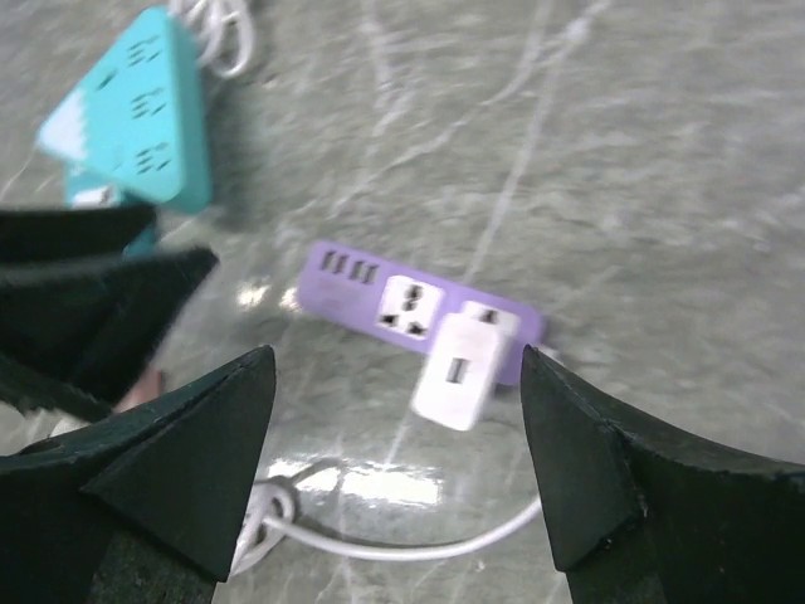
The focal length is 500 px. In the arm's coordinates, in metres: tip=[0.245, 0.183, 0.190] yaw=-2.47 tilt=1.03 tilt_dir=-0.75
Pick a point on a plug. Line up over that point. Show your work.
Plug: pixel (471, 346)
Where the gripper would land: (454, 363)
Offset right in the image ≈ 0.008 m
Offset up in the image ≈ 0.009 m
Image right, in the arm's axes = (cos(yaw), sin(yaw)) = (cos(-2.47), sin(-2.47)) = (-0.783, -0.622)
Image up, in the arm's axes = (-sin(yaw), cos(yaw)) = (0.622, -0.783)
Move = offset right × image right + offset up × image up = 0.008 × (-0.783, -0.622) + 0.009 × (0.622, -0.783) = (-0.001, -0.012) m
Target = tip + move = (0.245, 0.183) + (-0.001, -0.012) = (0.244, 0.171) m
Length of the move = √((-0.001)² + (-0.012)²) = 0.012 m
Lined up before the move (within 0.02 m)? 0.012 < 0.02, so yes
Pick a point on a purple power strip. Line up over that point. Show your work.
Purple power strip: pixel (386, 301)
Where the gripper would land: (454, 363)
Offset right in the image ≈ -0.053 m
Offset up in the image ≈ 0.041 m
Image right, in the arm's axes = (cos(yaw), sin(yaw)) = (cos(-2.47), sin(-2.47)) = (-0.783, -0.622)
Image up, in the arm's axes = (-sin(yaw), cos(yaw)) = (0.622, -0.783)
Move = offset right × image right + offset up × image up = -0.053 × (-0.783, -0.622) + 0.041 × (0.622, -0.783) = (0.067, 0.001) m
Target = tip + move = (0.245, 0.183) + (0.067, 0.001) = (0.312, 0.184) m
Length of the move = √(0.067² + 0.001²) = 0.067 m
Lined up before the move (within 0.02 m)? 0.067 ≥ 0.02, so no
